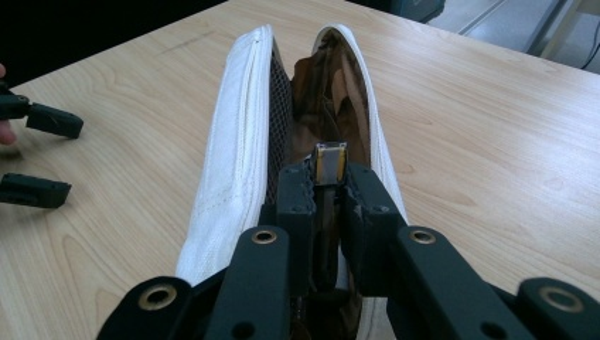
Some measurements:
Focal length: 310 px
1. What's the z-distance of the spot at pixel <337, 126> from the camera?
Approximately 20.0 centimeters.
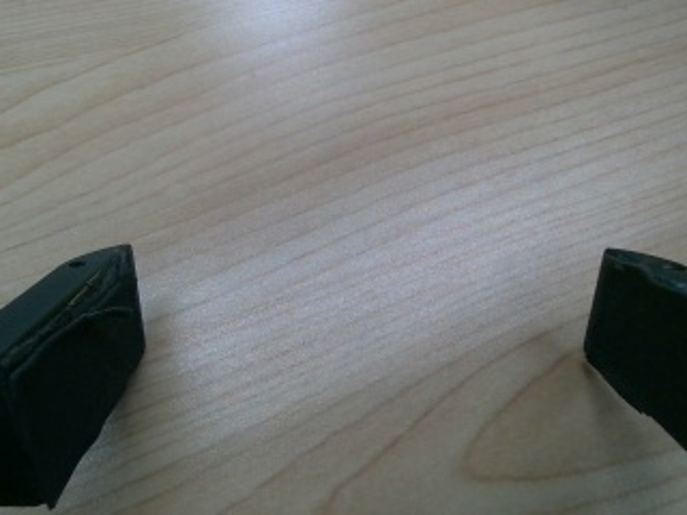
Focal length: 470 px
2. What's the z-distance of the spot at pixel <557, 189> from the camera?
Approximately 11.9 centimeters.
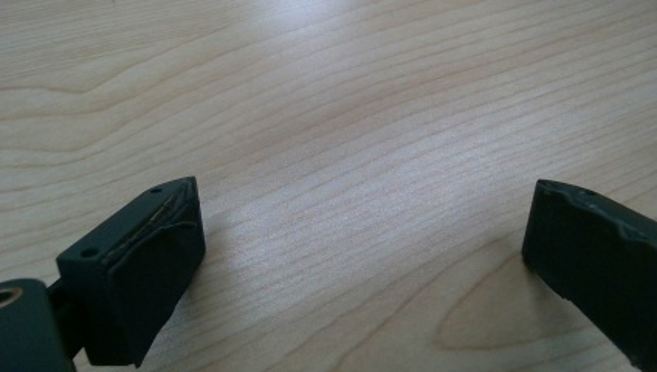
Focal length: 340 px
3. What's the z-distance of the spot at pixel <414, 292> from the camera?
Approximately 9.2 centimeters.
